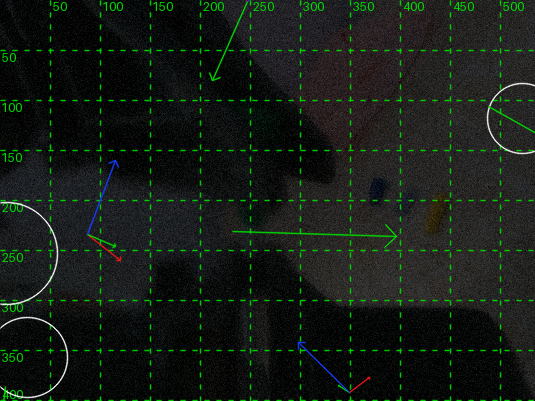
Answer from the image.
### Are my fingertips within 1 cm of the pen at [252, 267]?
no

